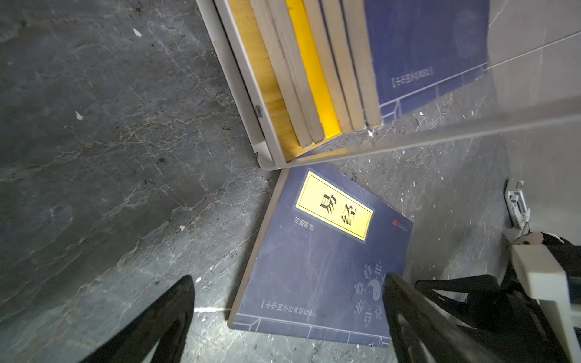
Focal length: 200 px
Tell the distance of the fingers tips to the yellow cover label located at (323, 201).
a: 5 centimetres b: 10 centimetres c: 45 centimetres d: 21 centimetres
=> b
Along the line the hand is pointing, how far ahead of the fingertips does the navy book located at (428, 37) lie?
a: 9 centimetres b: 19 centimetres
=> a
what correction lines the end effector up with the navy book located at (428, 37)? horizontal and vertical
a: right by 9 centimetres, then down by 10 centimetres b: left by 9 centimetres, then down by 10 centimetres c: right by 9 centimetres, then up by 10 centimetres d: left by 9 centimetres, then up by 10 centimetres
=> c
Estimate depth: the blue book located at (333, 237).
a: 38 centimetres b: 27 centimetres c: 19 centimetres
=> c
Gripper needs to go left or right to reach the blue book located at (333, 237)?
a: left b: right
=> b
